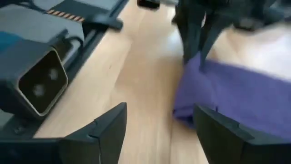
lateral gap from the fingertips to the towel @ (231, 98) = Right 0.097 m.
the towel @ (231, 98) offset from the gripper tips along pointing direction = 0.069 m.
